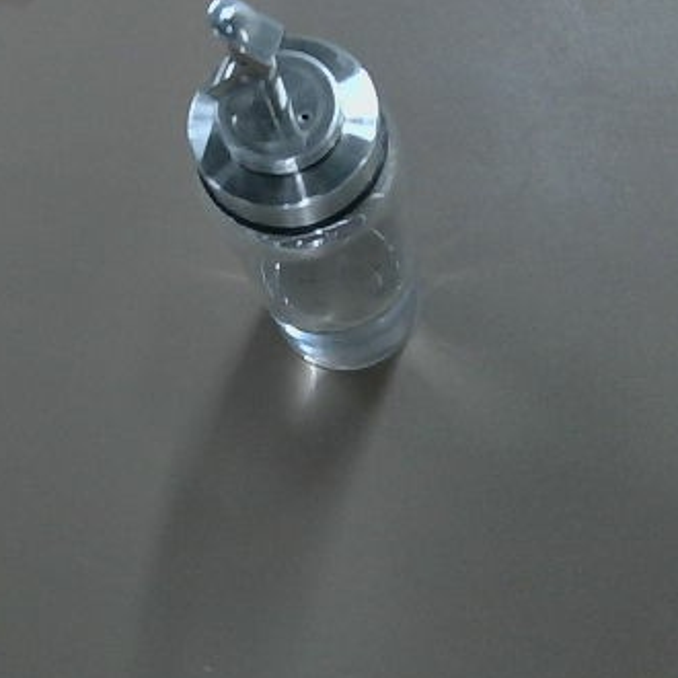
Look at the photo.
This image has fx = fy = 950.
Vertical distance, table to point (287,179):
164 mm
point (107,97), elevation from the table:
0 mm
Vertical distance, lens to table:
386 mm
